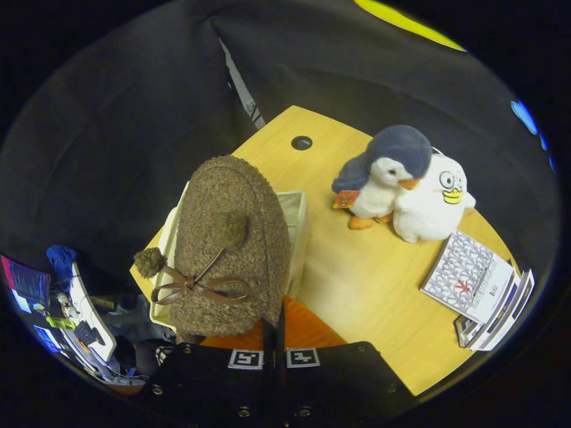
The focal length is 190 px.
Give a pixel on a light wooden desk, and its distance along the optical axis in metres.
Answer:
(363, 285), 0.338 metres

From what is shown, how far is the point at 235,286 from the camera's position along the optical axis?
103 millimetres

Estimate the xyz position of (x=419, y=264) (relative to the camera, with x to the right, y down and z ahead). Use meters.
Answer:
(0.288, 0.118, 0.332)

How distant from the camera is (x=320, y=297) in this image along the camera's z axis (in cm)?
34.3

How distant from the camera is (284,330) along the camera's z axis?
0.087m

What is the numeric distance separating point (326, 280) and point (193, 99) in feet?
2.702

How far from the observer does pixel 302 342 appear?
0.076 m

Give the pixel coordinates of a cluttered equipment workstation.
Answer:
[66, 309]

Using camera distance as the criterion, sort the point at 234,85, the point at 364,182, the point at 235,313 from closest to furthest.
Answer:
the point at 235,313
the point at 364,182
the point at 234,85

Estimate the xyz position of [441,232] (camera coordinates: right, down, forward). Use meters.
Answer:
(0.274, 0.032, 0.259)

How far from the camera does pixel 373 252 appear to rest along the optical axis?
36.1 centimetres

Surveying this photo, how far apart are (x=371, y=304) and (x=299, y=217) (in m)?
0.263

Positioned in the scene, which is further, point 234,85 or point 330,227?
point 234,85

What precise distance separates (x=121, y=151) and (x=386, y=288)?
3.049ft

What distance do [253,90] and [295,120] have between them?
1.279 ft

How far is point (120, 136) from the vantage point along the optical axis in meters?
0.449

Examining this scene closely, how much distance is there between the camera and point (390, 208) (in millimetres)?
307

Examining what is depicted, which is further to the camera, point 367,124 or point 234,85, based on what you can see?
point 234,85

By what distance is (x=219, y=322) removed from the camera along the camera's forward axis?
88 millimetres
